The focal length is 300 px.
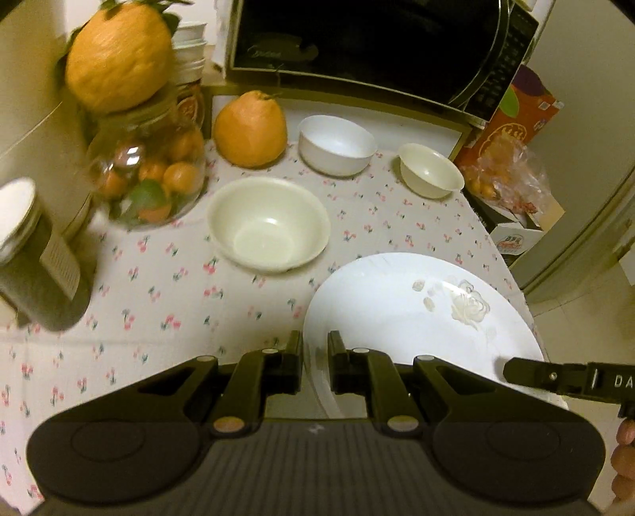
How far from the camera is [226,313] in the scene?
0.780 feet

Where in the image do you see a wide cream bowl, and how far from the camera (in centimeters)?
[270,224], 30.3 centimeters

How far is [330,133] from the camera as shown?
0.40m

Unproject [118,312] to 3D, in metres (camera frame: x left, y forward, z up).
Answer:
(0.170, 0.211, -0.034)

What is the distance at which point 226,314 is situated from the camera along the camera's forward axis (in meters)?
0.24

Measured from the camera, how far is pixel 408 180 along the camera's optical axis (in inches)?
15.79

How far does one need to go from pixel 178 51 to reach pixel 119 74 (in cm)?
13.0

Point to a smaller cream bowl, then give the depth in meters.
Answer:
[431,170], 0.437 meters

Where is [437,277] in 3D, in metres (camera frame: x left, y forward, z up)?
(-0.088, 0.203, -0.004)

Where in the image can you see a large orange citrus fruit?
(251, 129)

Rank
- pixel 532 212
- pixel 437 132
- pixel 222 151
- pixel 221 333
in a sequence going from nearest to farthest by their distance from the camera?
1. pixel 221 333
2. pixel 222 151
3. pixel 437 132
4. pixel 532 212

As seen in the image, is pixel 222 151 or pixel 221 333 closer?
pixel 221 333

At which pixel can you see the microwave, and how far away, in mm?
(377, 48), 288 mm

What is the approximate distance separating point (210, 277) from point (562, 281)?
92.7 centimetres

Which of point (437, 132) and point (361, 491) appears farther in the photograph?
point (437, 132)

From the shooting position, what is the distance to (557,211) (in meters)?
0.60

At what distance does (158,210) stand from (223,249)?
0.294ft

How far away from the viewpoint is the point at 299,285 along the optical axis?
0.899 feet

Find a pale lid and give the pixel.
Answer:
(13, 208)

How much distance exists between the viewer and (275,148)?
1.095 ft

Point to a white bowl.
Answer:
(336, 145)

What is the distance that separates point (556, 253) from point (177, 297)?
0.90 metres

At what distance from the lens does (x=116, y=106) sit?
0.533 feet
